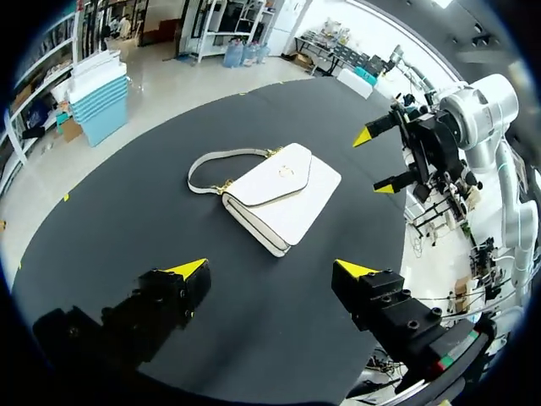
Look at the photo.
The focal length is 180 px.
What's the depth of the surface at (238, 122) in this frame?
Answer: ~43.5 centimeters
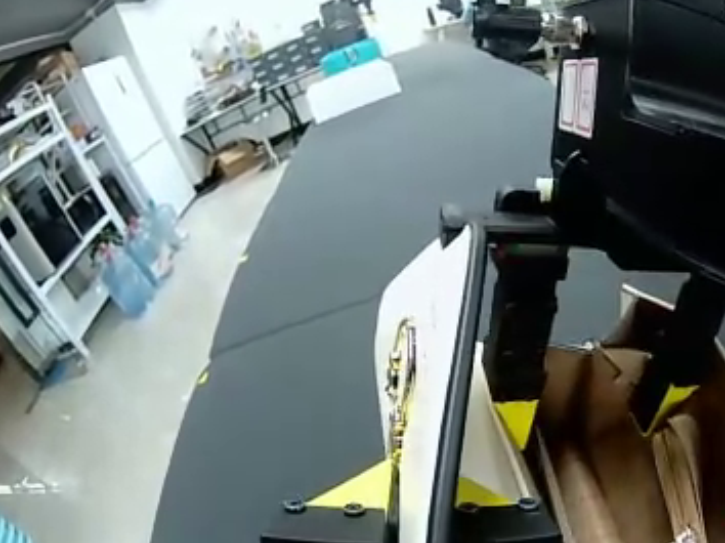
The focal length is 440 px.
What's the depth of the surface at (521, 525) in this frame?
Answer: ~7.3 centimeters
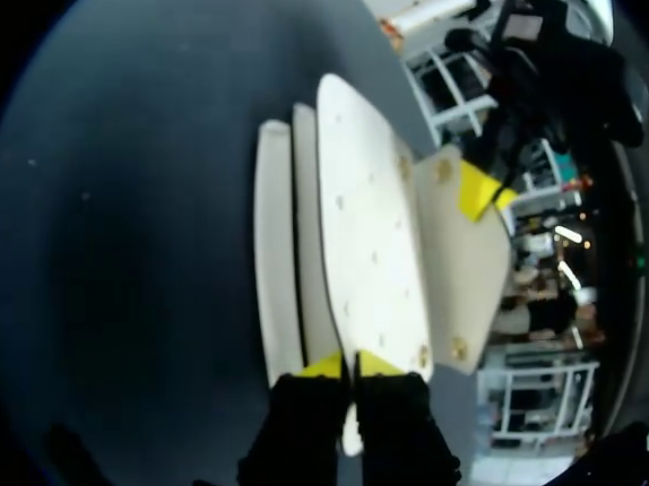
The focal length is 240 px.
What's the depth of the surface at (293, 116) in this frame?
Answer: ~17.6 centimeters
